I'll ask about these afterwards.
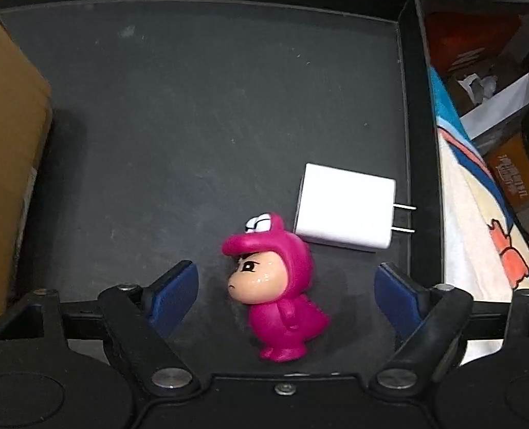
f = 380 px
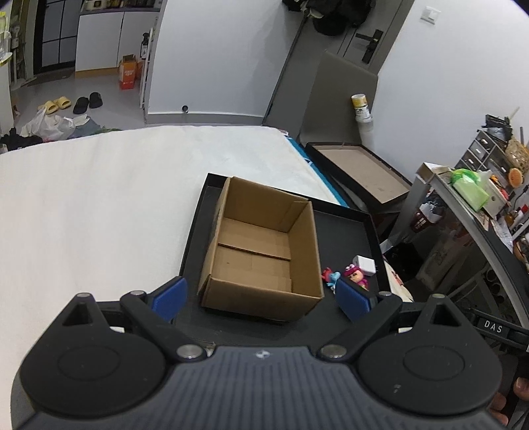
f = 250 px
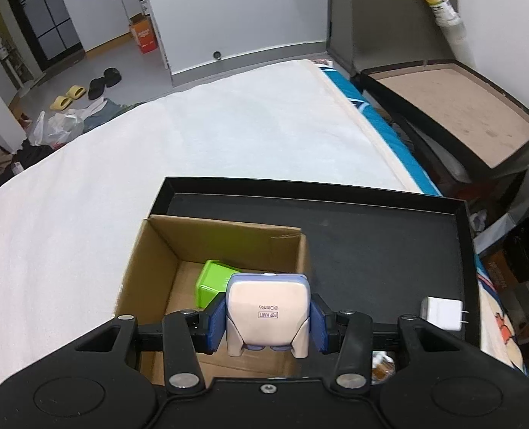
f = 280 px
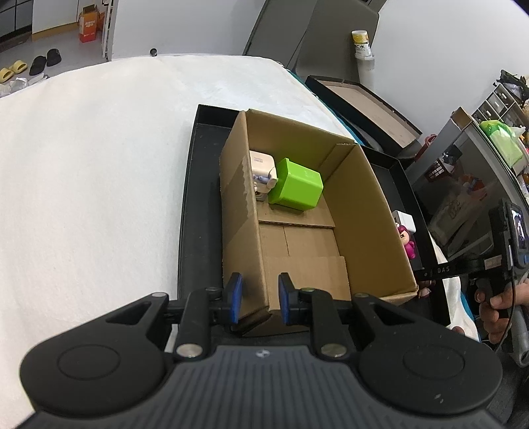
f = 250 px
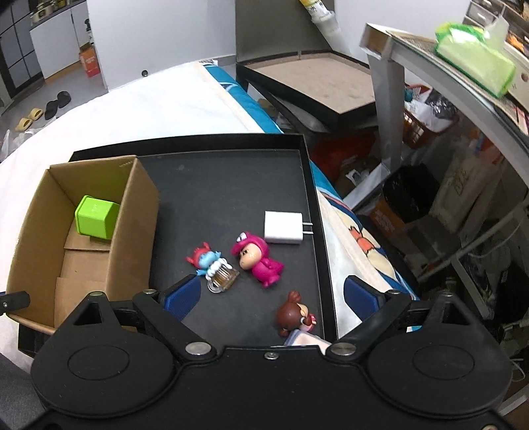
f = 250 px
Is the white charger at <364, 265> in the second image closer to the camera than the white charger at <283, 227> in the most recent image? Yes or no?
no
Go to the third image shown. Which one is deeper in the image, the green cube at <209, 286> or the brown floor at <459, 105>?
the brown floor
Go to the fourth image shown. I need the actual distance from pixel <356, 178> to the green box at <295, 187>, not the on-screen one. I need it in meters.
0.081m
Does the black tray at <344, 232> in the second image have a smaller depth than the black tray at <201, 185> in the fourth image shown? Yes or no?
no
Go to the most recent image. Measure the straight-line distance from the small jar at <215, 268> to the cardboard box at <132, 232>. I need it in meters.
0.100m
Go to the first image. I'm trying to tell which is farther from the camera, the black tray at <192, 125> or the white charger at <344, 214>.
the black tray
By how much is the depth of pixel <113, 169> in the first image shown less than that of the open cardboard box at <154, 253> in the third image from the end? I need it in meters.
0.076m
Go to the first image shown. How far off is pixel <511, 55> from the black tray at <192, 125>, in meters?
0.660m
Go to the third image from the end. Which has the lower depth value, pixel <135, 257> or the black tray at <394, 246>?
pixel <135, 257>
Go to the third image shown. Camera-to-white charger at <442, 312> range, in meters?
0.260m
